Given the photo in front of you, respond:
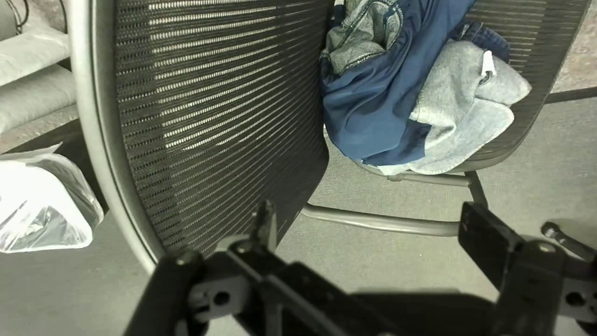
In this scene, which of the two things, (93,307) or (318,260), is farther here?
(93,307)

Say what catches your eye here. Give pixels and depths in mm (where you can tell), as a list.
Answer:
- white plastic bag (42, 205)
- jean jacket (373, 111): 530 mm
- mesh backrest (224, 89)
- chair (489, 161): 764 mm

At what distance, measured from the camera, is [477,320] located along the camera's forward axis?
8.4cm

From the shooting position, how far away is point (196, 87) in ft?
1.012

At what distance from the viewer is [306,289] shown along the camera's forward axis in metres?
0.088

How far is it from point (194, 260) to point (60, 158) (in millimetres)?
1043

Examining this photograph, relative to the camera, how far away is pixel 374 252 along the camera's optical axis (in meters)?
1.555

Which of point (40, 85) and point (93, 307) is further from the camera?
point (93, 307)

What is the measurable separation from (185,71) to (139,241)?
0.154 m

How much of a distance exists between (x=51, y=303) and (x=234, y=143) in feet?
7.537

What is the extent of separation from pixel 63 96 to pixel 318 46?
40.88 inches

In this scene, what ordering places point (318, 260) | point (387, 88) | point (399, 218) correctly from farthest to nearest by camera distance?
point (318, 260)
point (399, 218)
point (387, 88)

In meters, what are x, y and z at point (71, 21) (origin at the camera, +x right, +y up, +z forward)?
(-0.142, 0.091, 0.213)

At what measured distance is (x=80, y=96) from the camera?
23.4cm

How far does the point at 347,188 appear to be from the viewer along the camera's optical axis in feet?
4.435

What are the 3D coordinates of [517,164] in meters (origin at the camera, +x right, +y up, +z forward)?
(0.800, 0.015, 1.257)

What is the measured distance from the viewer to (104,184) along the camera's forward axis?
10.76 inches

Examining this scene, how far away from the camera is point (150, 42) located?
0.825ft
